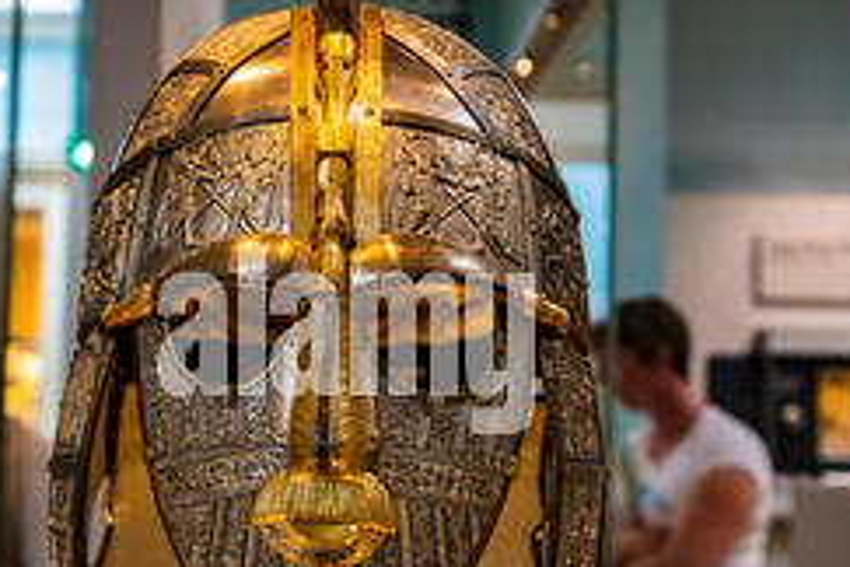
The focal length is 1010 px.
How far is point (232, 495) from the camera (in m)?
0.434
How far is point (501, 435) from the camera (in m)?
0.447
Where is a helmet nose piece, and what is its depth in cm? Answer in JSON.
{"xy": [323, 516], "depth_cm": 37.9}
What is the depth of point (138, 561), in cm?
56.4
